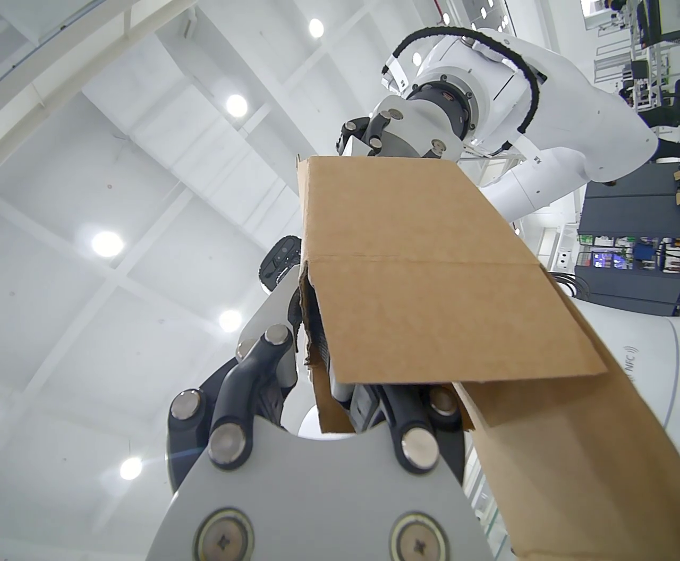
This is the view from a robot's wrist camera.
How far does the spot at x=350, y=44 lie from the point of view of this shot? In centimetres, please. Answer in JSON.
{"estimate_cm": 436.0}
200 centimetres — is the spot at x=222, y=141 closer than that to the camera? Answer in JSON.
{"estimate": false}
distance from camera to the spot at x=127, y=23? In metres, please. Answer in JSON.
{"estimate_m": 3.038}
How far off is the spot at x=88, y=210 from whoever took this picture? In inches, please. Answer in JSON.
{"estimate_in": 152.3}
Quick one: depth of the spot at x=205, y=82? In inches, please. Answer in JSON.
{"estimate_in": 168.5}
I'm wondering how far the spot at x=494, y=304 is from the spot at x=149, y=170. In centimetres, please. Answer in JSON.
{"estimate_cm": 552.5}
